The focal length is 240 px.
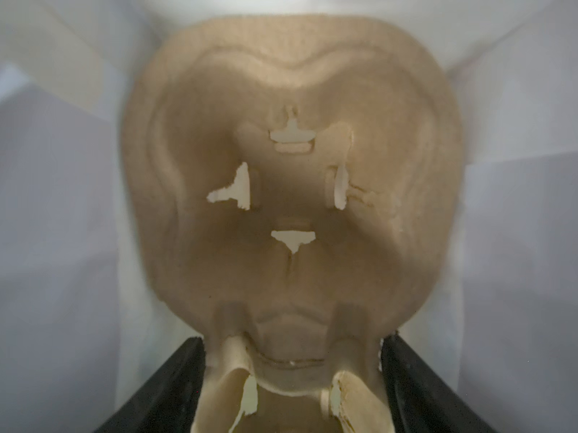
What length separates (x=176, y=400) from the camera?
78 millimetres

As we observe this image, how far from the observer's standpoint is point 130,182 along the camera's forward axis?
9.3cm

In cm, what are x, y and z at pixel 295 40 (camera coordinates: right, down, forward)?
(0.2, -5.0, 7.2)

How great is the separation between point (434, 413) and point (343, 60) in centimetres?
9.5

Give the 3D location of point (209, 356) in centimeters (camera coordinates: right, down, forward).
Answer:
(-2.5, 4.1, 7.8)

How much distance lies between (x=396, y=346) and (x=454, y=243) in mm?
92

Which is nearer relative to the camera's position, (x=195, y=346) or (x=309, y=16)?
(x=309, y=16)

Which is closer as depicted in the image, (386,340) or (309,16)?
(309,16)

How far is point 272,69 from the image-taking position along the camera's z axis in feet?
0.246

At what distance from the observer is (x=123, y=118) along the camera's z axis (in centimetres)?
8.7

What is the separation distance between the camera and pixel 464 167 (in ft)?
0.277

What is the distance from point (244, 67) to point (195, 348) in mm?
92

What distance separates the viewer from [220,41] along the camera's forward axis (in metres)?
0.071

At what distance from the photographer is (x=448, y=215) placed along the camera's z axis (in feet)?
0.287

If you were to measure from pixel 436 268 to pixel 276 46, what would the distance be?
0.296ft

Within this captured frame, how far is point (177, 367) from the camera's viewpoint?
3.07 inches
